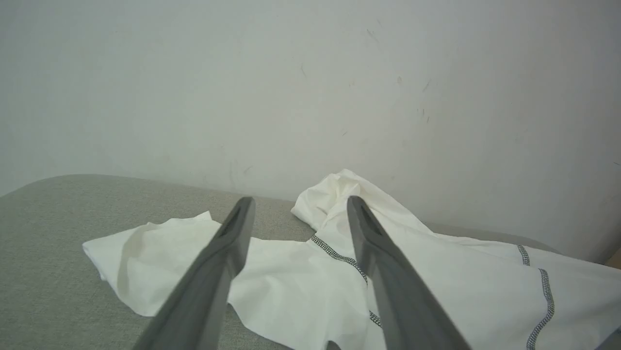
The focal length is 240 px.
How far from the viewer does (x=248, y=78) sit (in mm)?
468

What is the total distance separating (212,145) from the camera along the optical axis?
1.689 ft

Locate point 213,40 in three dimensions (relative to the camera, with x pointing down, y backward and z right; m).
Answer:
(-0.237, -0.436, -0.177)

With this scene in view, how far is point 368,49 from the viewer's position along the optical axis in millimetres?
466

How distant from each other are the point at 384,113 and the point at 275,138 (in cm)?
24.3

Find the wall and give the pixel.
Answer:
(291, 87)

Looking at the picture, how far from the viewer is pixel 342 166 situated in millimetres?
560

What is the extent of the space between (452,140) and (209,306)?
0.625 m

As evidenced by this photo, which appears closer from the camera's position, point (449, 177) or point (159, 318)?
point (159, 318)

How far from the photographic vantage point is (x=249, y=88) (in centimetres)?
47.6

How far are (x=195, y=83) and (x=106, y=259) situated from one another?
0.364 m

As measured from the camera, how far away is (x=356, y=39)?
45.6cm

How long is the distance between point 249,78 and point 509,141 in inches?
24.64

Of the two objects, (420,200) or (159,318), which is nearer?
(159,318)

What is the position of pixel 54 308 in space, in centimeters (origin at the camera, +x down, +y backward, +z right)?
(11.2, -17.8, -20.5)

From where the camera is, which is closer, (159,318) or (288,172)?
(159,318)

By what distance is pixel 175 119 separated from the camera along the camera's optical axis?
486 mm

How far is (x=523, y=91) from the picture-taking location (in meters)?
0.525
